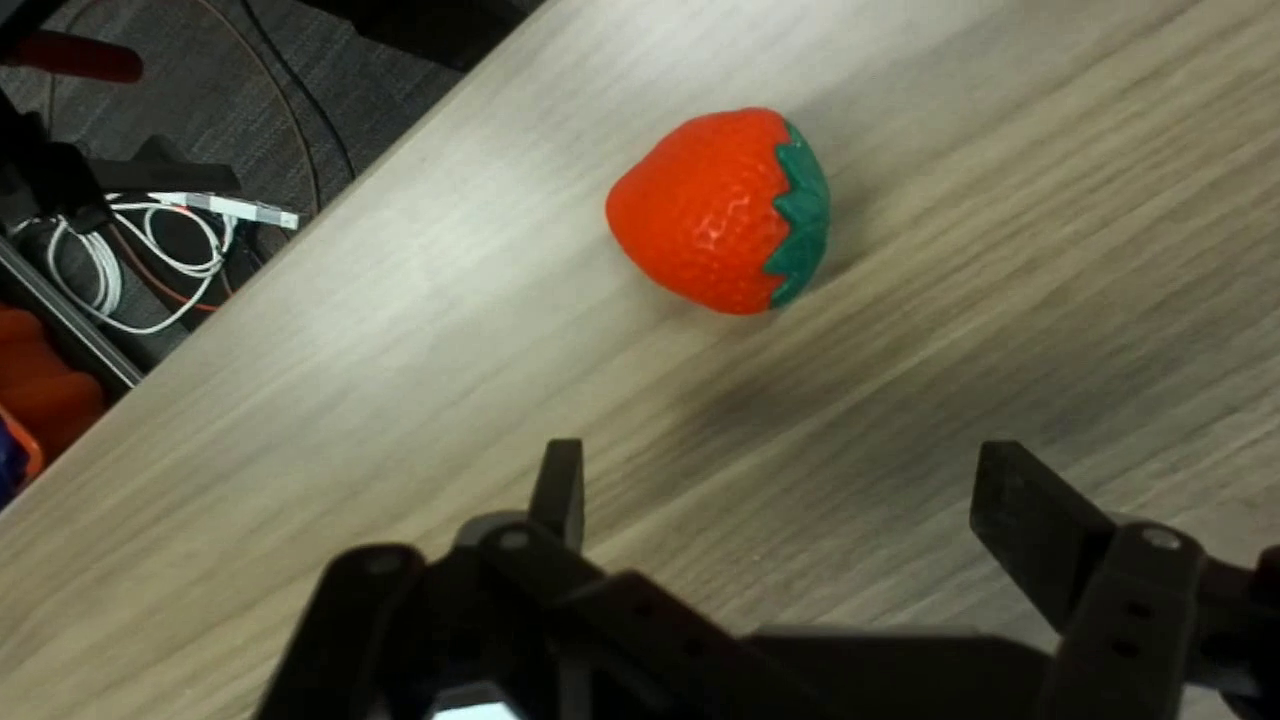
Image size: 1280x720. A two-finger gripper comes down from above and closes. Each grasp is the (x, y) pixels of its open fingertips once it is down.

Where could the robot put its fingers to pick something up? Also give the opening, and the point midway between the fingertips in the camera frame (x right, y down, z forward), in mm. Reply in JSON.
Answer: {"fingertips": [[611, 123], [843, 295]], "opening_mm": 70, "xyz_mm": [20, -37, 177]}

